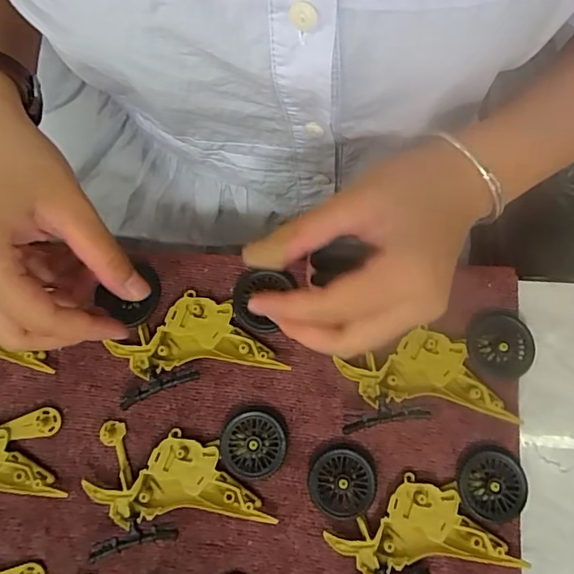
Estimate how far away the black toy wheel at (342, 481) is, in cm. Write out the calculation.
Opposite edges: (341, 444), (341, 519)
Physical size ≈ 4.2 cm
Apparent size = 519 - 444 = 75 px
Focal length ≈ 500 px
Depth = focal length · physical size / apparent size = 500 · 4.2 / 75 = 28.0 cm
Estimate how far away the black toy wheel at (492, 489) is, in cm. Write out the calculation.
Opposite edges: (492, 445), (492, 524)
Physical size ≈ 4.4 cm
Apparent size = 524 - 445 = 79 px
Depth = focal length · physical size / apparent size = 500 · 4.4 / 79 = 27.8 cm
